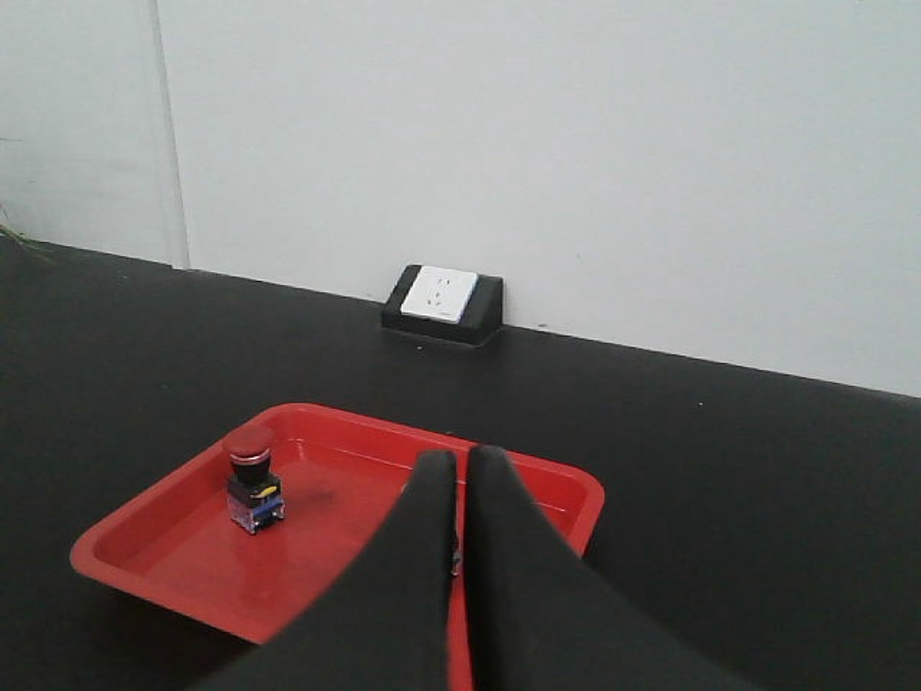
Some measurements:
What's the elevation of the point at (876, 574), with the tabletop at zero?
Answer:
0.0 cm
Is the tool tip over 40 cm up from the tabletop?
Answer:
no
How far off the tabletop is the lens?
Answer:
36.1 cm
